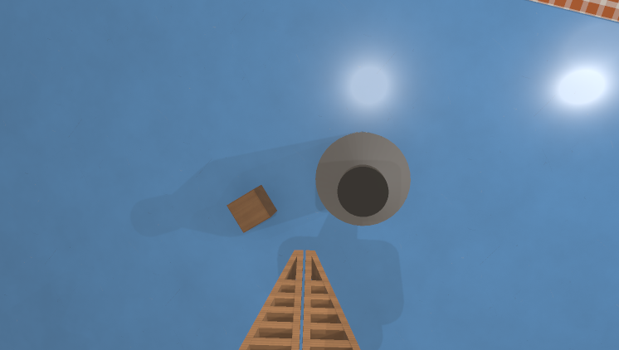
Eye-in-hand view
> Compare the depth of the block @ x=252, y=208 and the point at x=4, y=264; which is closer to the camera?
Closer: the block @ x=252, y=208
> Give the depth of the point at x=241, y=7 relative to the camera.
Roughly 38.3 cm.
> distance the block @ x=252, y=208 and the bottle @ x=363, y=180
18.5 cm or so.
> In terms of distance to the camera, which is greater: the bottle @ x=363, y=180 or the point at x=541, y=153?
The point at x=541, y=153.
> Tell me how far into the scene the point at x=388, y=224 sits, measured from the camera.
The depth is 38.9 cm.
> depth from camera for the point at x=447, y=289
38.9 cm, roughly.
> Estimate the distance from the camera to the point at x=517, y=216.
Its depth is about 37.0 cm.
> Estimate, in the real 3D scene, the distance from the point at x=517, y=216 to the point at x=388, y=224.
Looks like 12.9 cm.
